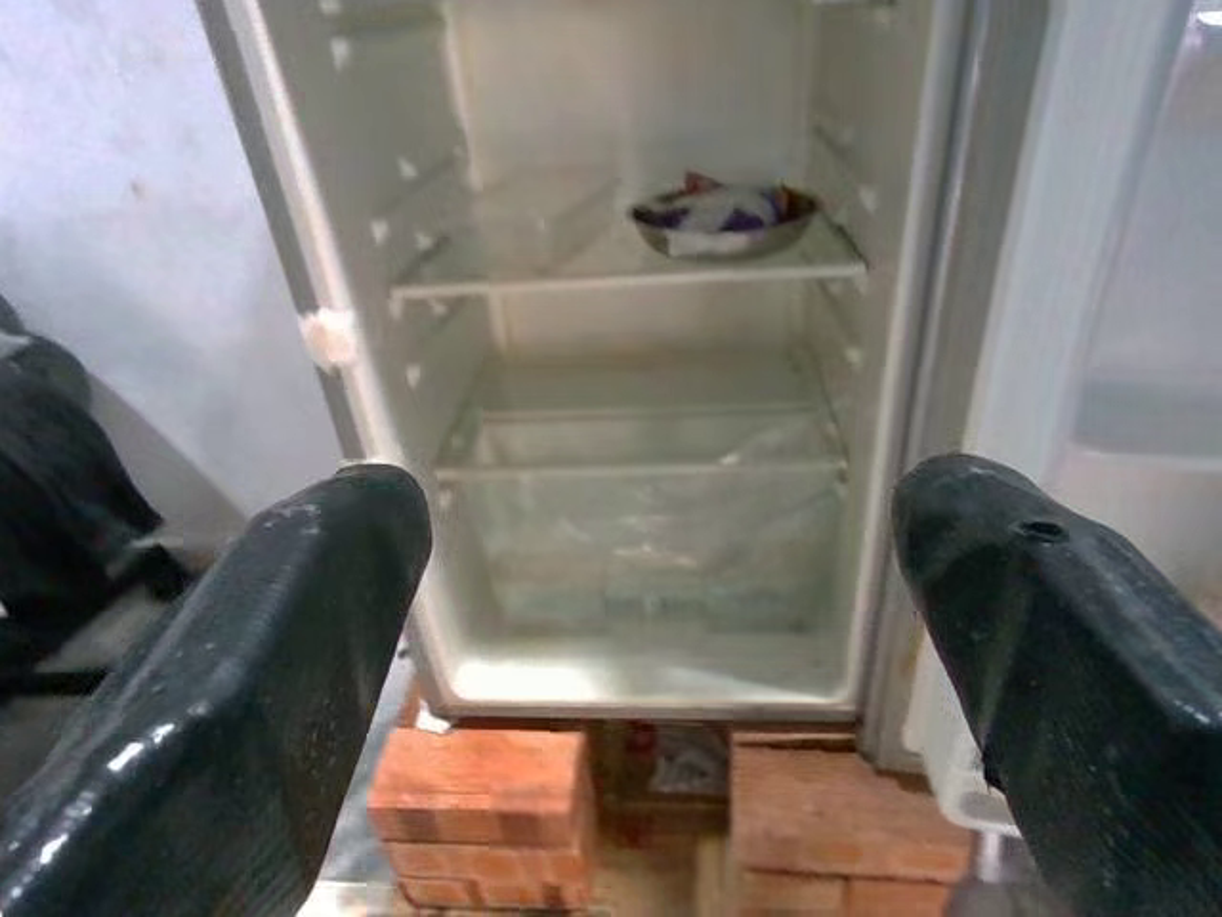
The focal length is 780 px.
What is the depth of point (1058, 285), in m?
0.377
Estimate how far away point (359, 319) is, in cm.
59.4
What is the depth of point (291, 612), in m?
0.064
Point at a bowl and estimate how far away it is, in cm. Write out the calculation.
Pixel: (724, 214)
Endpoints: (629, 215), (814, 215)
Span in pixels = 814 - 629 = 185 px
Actual span ≈ 15.3 cm
Distance = focal length × actual span / span in pixels = 780 × 15.3 / 185 = 64.5 cm
